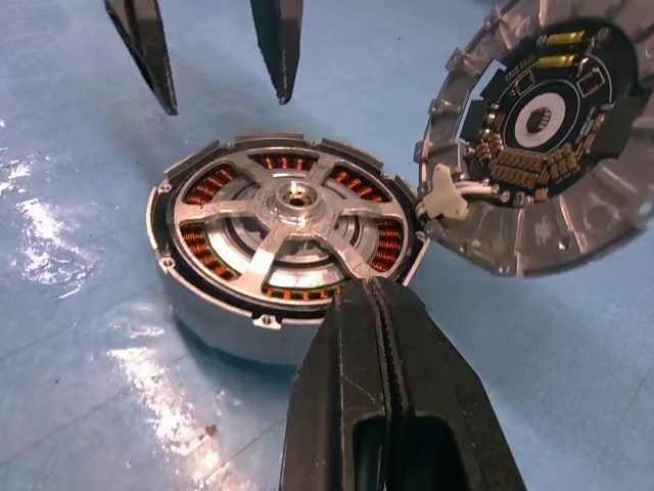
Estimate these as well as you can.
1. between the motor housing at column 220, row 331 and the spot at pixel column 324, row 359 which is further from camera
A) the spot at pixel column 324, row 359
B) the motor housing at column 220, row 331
B
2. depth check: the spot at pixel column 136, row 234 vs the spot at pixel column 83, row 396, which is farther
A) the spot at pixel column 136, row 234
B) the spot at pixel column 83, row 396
A
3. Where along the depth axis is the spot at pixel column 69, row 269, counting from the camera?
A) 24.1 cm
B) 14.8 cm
B
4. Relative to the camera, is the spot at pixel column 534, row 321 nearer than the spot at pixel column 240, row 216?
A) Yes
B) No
B
